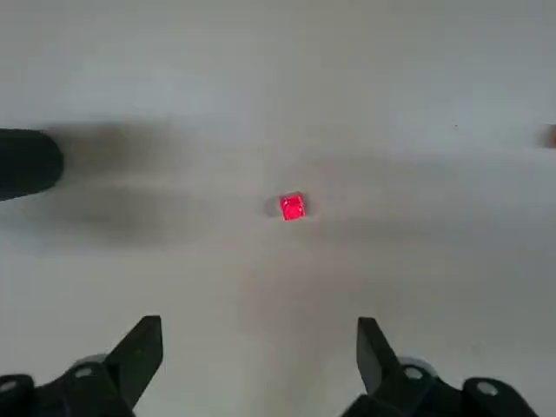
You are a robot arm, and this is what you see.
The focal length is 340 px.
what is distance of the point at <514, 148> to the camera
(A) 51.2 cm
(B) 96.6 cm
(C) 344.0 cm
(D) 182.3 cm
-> A
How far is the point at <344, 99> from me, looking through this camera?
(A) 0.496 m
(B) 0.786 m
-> A
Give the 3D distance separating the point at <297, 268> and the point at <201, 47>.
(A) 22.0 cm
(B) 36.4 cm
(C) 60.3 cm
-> B
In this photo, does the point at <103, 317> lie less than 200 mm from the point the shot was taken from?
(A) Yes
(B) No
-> B
